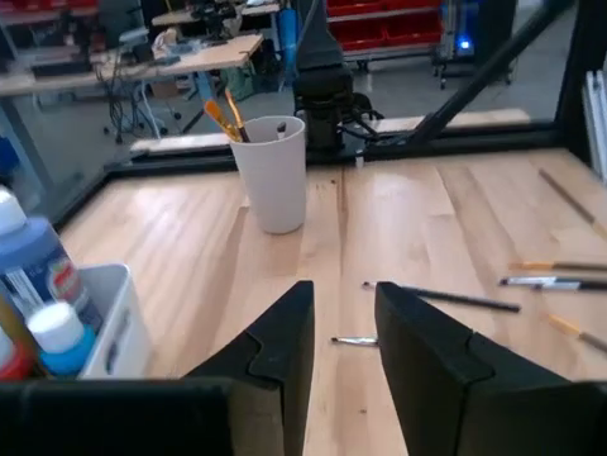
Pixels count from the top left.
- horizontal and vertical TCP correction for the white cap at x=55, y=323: Left by 6.7 inches; down by 3.4 inches
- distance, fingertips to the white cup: 13.1 inches
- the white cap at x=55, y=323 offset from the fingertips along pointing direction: 4.9 inches
